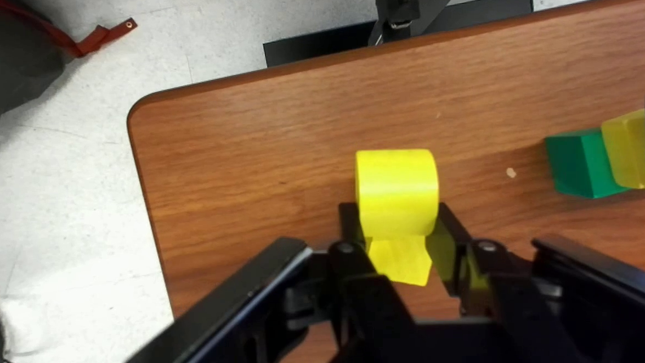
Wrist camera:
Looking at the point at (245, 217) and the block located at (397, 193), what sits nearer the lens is the block located at (397, 193).
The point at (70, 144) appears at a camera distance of 37.1 inches.
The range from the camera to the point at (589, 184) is 6.9 inches.
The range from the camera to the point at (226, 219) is 8.6 inches.
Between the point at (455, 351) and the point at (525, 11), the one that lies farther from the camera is the point at (525, 11).
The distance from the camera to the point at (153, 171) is 8.5 inches.
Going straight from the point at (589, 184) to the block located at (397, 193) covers 3.6 inches.
